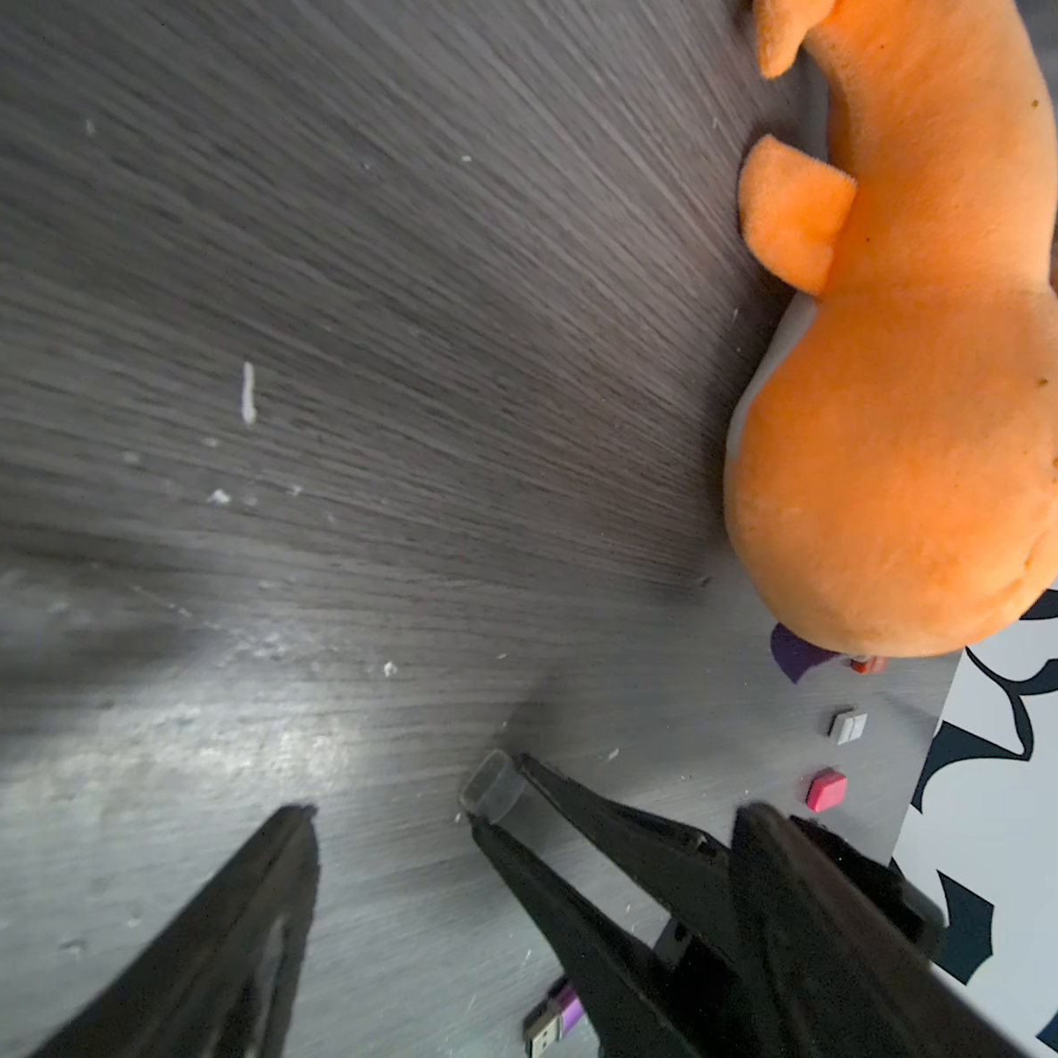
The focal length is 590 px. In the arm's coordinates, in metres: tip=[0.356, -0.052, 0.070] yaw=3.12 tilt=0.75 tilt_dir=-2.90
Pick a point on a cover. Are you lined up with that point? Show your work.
Cover: at (489, 787)
Where the gripper would land if lowered vertically: (353, 694)
Error right in the image: about 0.041 m
Error up in the image: about -0.048 m
Image right, in the arm's axes = (cos(yaw), sin(yaw)) = (cos(3.12), sin(3.12)) = (-1.000, 0.022)
Image up, in the arm's axes = (-sin(yaw), cos(yaw)) = (-0.022, -1.000)
Move = error right * image right + error up * image up = 0.041 * (-1.000, 0.022) + (-0.048) * (-0.022, -1.000) = (-0.040, 0.049) m
New position = tip + move = (0.356, -0.052) + (-0.040, 0.049) = (0.316, -0.003) m
Distance to move = sqrt((-0.040)^2 + 0.049^2) = 0.063 m
Lined up (within 0.02 m)? 0.063 >= 0.02, so no
